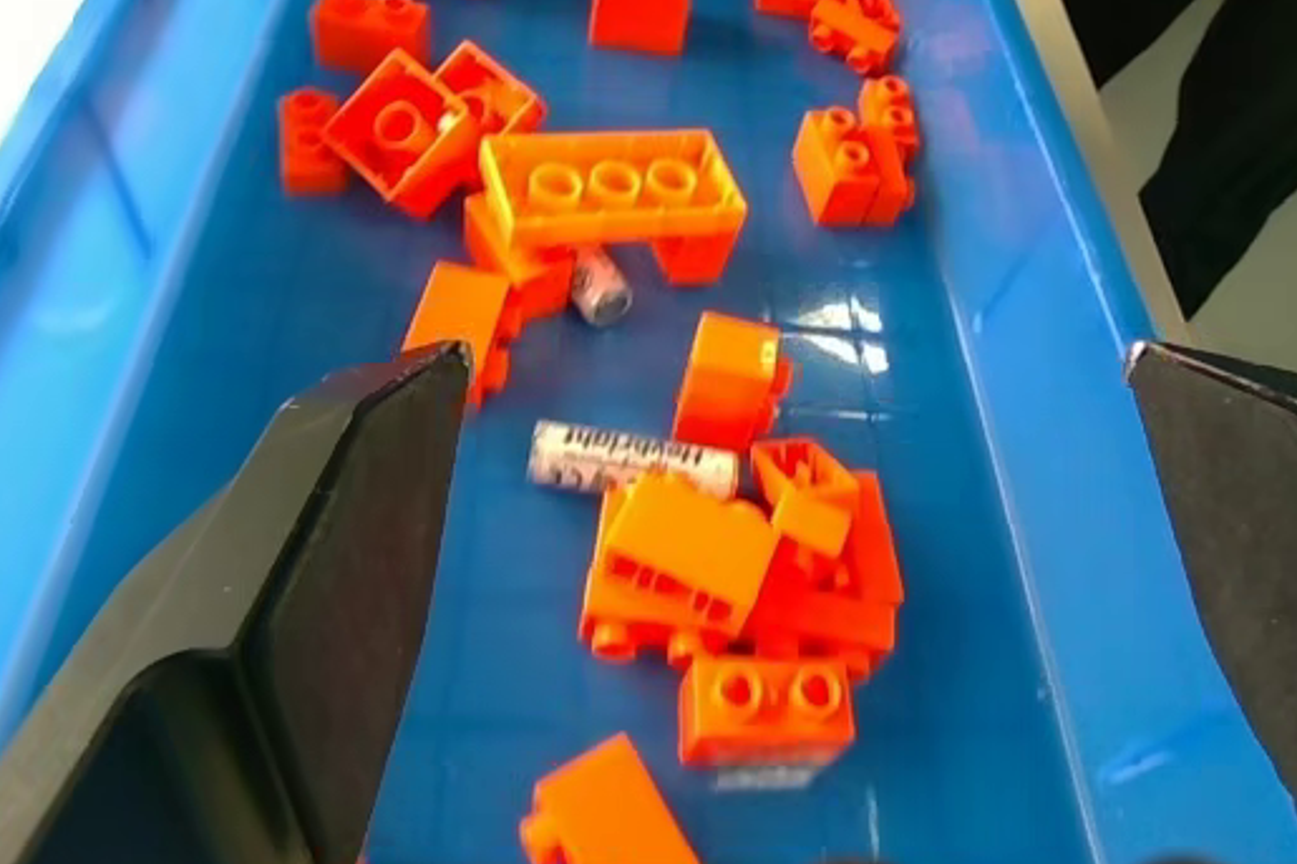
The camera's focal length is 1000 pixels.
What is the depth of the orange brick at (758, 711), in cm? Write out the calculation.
True size ~ 3.2 cm
Endpoints: (678, 711), (852, 711)
Apparent size = 852 - 678 = 174 px
Distance from the camera = focal length * true size / apparent size = 1000 * 3.2 / 174 = 18.4 cm
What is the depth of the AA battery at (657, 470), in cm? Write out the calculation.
True size ~ 4.3 cm
Endpoints: (532, 450), (736, 484)
Apparent size = sqrt((736 - 532)**2 + (484 - 450)**2) = 207 px
Distance from the camera = focal length * true size / apparent size = 1000 * 4.3 / 207 = 20.8 cm
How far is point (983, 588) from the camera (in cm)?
22.5
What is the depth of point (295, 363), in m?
0.22
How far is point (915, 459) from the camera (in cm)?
24.3
